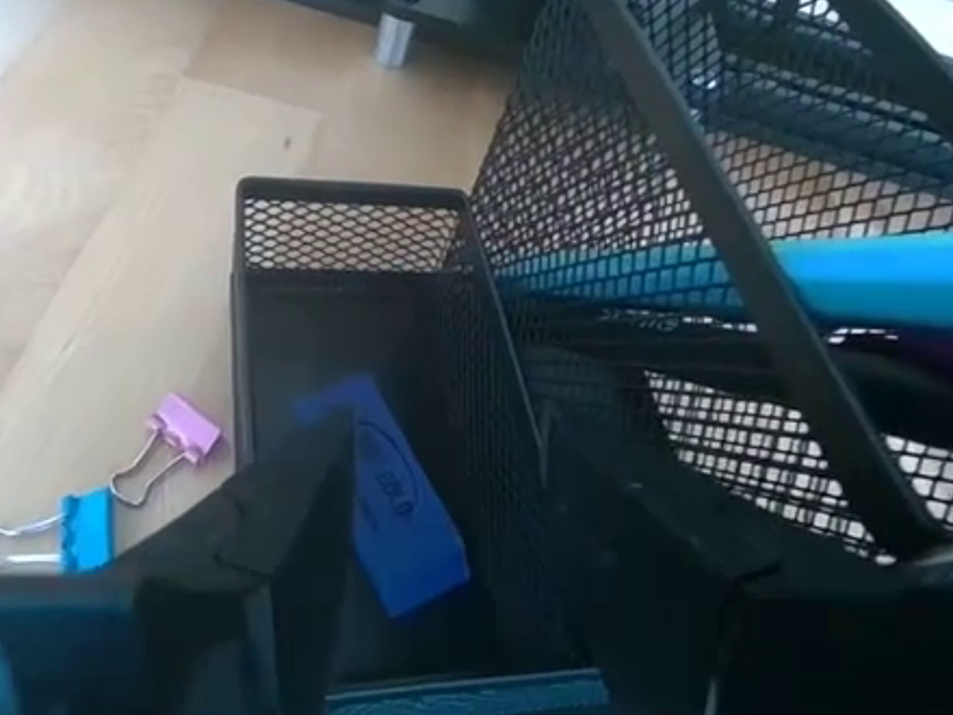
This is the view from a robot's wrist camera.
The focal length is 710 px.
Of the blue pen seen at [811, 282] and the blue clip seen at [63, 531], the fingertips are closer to the blue pen.
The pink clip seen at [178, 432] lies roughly 6.9cm from the fingertips.
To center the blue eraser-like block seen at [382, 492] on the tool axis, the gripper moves 0.9cm left and 2.9cm down.
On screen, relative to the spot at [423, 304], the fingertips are lower.
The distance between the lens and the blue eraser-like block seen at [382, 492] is 15.0cm.
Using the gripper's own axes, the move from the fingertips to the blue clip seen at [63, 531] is 7.1cm left, 2.8cm down and 1.8cm forward.
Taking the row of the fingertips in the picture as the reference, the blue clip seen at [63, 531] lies below it.
